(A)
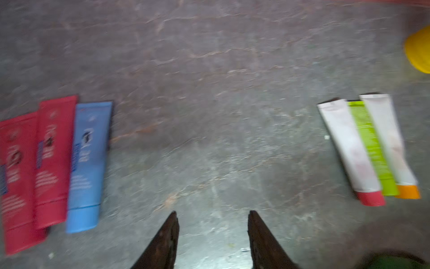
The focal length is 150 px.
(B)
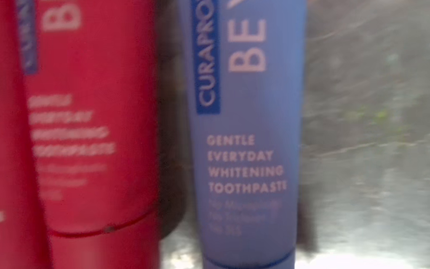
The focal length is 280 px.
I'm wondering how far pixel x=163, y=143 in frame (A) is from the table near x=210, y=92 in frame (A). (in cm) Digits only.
10.5
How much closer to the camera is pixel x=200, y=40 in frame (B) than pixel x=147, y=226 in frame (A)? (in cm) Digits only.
12.6
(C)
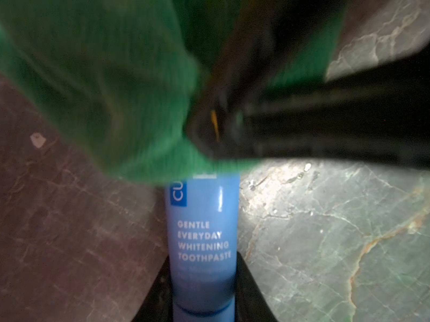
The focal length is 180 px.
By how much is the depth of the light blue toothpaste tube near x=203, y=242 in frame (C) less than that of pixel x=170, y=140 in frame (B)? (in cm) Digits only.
3.2
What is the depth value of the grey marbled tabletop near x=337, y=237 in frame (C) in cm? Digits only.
10.4
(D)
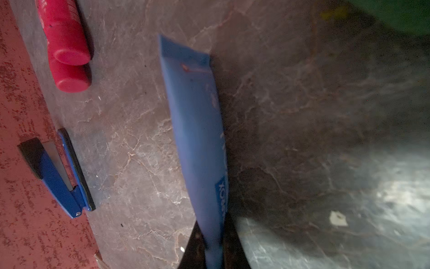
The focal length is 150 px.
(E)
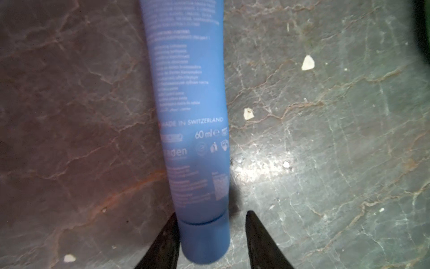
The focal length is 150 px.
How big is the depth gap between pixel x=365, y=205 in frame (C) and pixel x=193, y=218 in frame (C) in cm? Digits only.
3.4
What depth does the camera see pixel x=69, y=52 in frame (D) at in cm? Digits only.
14.7
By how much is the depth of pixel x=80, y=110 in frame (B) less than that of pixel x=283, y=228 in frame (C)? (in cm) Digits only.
2.1
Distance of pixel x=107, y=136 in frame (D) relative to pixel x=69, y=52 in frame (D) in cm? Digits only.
8.9
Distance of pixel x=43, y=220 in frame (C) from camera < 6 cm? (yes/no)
no
